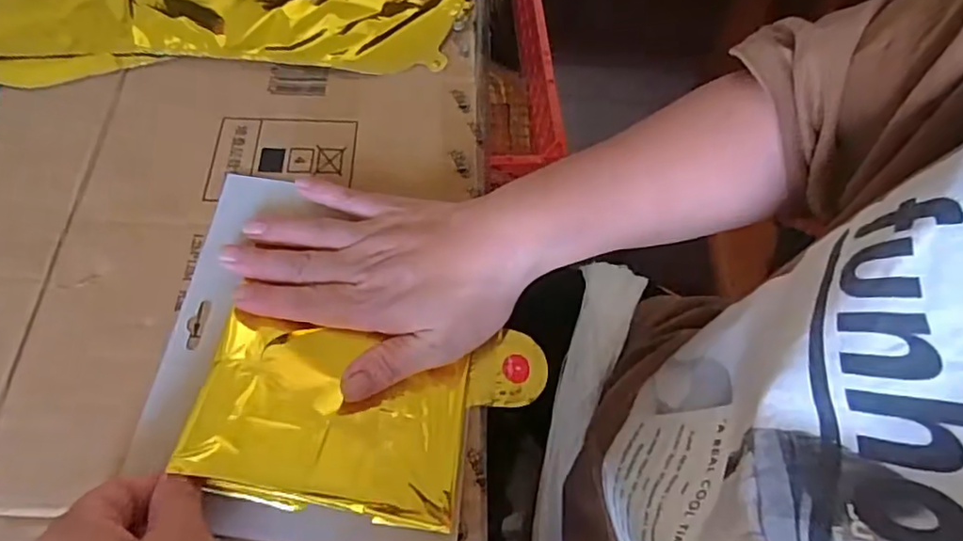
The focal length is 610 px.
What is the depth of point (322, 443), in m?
0.301
